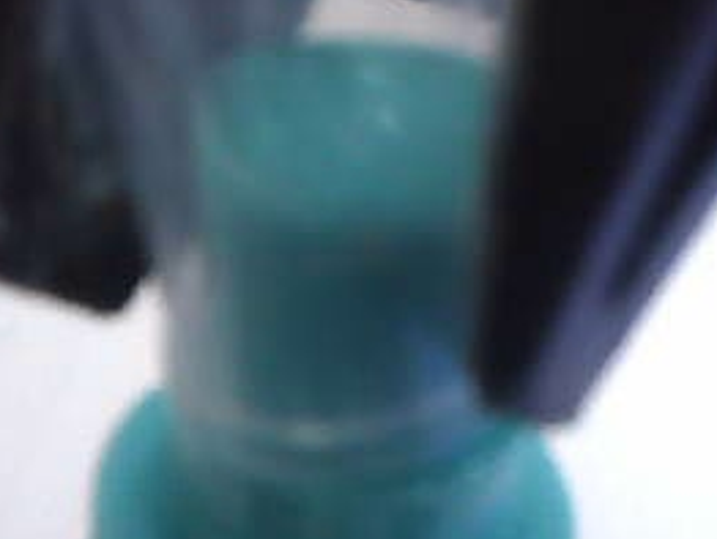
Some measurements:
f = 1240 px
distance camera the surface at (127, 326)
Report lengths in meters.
About 0.212 meters

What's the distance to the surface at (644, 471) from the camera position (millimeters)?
About 199 millimeters

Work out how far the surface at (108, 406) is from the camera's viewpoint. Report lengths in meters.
About 0.196 meters

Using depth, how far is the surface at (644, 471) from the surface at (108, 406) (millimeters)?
About 87 millimeters

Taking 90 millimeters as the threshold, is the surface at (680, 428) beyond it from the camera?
Yes

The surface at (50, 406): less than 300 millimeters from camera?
Yes

